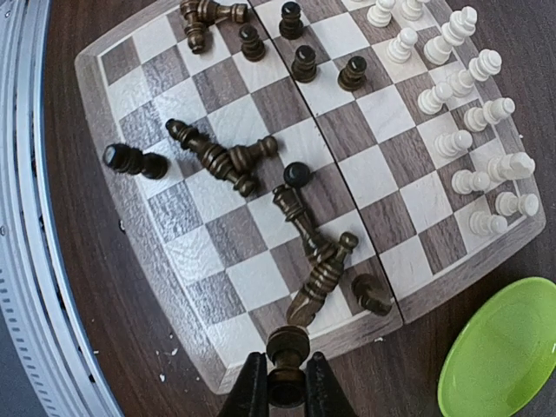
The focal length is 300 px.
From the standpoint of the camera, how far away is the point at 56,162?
207 mm

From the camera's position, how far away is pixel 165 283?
0.586 ft

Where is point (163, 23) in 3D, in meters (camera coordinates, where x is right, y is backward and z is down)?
(-0.086, -0.174, -0.133)

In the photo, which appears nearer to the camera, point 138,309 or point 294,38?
point 294,38

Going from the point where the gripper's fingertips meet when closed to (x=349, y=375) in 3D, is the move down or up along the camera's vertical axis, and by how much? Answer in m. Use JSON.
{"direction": "down", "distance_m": 0.078}

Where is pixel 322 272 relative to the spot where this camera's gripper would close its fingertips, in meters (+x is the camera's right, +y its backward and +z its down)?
(0.021, -0.067, -0.018)

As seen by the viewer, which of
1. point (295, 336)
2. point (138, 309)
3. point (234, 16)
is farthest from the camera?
point (138, 309)

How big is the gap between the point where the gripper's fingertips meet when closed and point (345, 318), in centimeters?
9.1

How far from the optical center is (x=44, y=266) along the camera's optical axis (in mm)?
208

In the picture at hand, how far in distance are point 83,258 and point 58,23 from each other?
0.246 meters

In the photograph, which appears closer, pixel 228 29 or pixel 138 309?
pixel 228 29

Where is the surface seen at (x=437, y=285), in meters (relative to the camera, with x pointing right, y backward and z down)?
(0.102, -0.171, 0.052)

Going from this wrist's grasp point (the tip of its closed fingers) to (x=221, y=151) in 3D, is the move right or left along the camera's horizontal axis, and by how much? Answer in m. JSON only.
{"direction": "left", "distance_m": 0.036}

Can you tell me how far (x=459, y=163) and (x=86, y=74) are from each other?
27.8 centimetres

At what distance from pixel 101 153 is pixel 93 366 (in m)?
0.196

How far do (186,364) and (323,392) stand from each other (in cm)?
18.4

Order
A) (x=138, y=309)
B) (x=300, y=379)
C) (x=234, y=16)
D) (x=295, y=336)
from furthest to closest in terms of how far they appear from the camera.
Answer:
(x=138, y=309), (x=234, y=16), (x=295, y=336), (x=300, y=379)

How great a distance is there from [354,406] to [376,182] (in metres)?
0.182

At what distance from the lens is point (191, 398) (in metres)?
0.206

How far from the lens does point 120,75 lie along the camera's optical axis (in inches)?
6.97

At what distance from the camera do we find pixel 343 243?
160 mm

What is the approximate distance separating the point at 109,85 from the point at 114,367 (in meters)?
0.237

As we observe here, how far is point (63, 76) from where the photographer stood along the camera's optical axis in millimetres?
205

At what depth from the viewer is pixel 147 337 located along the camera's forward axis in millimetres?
206

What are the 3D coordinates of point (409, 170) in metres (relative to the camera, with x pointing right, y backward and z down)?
(0.079, -0.170, -0.022)

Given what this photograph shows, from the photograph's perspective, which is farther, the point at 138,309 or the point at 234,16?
the point at 138,309

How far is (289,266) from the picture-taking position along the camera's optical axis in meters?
0.175
